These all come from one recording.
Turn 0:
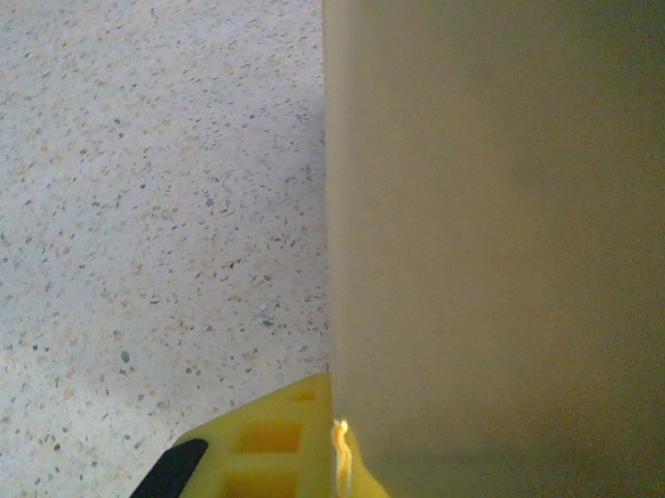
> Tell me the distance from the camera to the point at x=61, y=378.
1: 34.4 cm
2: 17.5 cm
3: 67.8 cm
2
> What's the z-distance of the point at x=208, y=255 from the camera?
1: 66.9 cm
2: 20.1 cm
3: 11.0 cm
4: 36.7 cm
2
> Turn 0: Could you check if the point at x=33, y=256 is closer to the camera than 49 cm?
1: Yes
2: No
1
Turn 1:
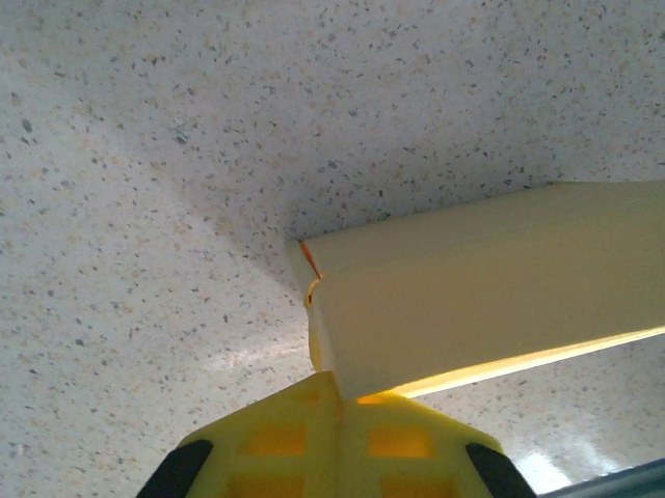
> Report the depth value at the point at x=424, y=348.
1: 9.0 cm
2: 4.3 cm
1
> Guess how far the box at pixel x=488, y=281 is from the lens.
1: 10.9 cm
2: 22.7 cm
1
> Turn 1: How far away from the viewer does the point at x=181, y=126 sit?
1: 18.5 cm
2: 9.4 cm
1
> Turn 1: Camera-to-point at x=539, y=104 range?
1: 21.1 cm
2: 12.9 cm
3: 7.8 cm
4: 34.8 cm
1
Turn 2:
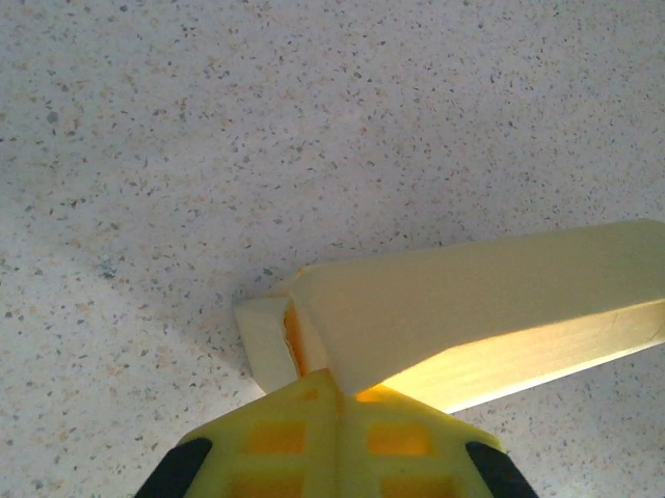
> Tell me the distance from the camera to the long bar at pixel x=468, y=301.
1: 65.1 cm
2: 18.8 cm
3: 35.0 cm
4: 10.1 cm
4
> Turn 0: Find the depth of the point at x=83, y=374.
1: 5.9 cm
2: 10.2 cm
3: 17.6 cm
3
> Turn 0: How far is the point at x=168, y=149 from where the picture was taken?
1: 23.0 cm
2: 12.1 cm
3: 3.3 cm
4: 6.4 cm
1
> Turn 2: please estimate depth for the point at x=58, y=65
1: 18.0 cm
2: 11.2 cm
1
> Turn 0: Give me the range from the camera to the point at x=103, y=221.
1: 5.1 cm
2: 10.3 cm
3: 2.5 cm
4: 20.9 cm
4
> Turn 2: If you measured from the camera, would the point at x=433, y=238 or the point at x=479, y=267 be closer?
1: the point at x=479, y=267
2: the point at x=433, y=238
1
